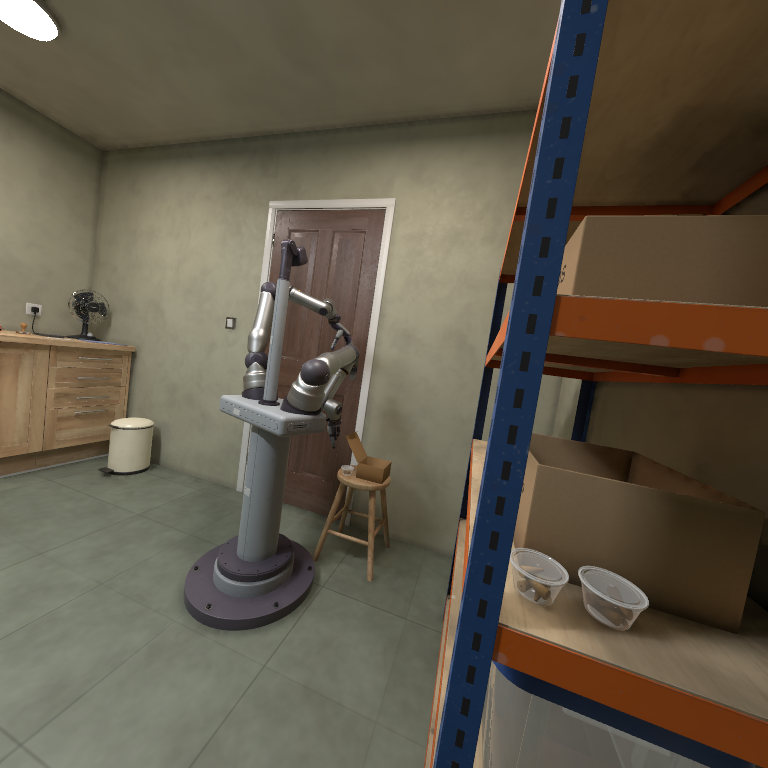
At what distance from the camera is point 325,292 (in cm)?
197.9

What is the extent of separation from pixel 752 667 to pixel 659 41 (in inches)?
28.00

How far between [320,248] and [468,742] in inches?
84.56

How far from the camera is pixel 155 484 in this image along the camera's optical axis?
211.3 cm

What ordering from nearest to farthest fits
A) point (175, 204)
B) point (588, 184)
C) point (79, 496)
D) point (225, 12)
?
point (588, 184), point (225, 12), point (79, 496), point (175, 204)

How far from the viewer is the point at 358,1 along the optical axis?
1231 mm

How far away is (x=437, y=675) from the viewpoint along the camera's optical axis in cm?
96.3

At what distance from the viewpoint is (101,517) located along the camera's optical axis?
166.7 centimetres

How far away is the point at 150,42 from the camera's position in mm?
1534

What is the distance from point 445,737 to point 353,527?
5.567 ft

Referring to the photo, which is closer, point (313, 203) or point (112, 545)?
point (112, 545)

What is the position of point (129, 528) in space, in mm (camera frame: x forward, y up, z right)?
(1609, -769, -1354)

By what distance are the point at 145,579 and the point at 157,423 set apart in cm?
147.9

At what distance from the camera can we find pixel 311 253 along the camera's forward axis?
2006 millimetres

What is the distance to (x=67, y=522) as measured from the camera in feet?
5.203

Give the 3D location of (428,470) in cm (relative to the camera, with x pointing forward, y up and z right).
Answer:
(179.6, -51.4, 26.4)

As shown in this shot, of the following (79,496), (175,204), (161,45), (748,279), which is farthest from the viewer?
(175,204)

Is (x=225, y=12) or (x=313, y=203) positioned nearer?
(x=225, y=12)

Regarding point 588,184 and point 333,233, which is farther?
point 333,233

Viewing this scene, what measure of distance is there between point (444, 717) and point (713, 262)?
0.629 metres

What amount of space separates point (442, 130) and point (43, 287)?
10.205 ft

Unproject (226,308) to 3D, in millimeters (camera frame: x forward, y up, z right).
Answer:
(2207, 551, -1149)

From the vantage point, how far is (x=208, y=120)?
2.021 meters
